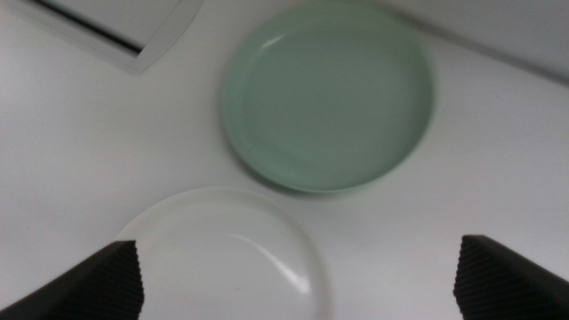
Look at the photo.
The gripper's remaining advance to be level with the mint green bowl seen at (326, 97) is 29cm.
In this image, the mint green bowl seen at (326, 97) sits on the gripper's right.
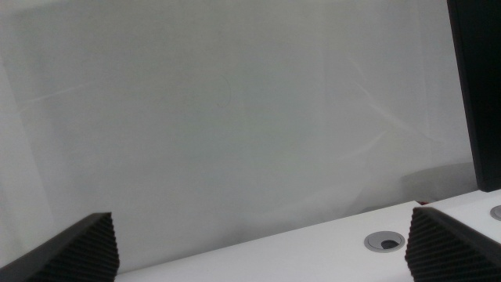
The gripper's remaining advance to be level with the dark monitor seen at (473, 14) is 33cm.
In this image, the dark monitor seen at (473, 14) sits on the gripper's right.
